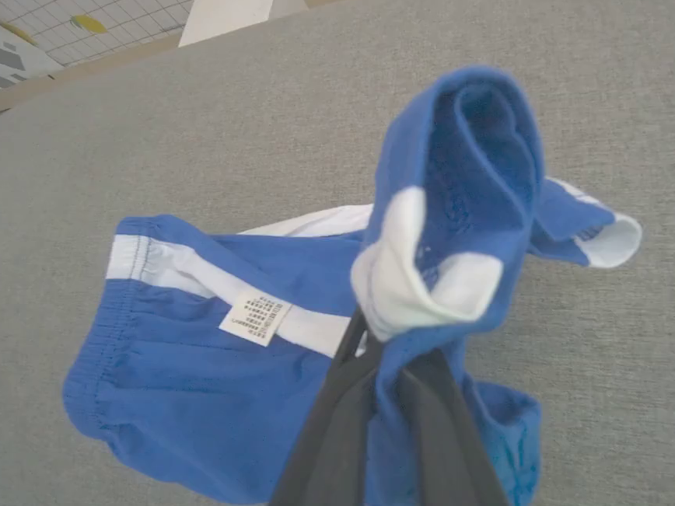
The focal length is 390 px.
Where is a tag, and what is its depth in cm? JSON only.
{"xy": [259, 310], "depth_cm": 19.1}
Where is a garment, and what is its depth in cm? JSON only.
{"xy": [193, 398], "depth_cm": 18.1}
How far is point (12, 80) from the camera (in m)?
1.13
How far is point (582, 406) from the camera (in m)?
0.17
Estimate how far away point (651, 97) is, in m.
0.20
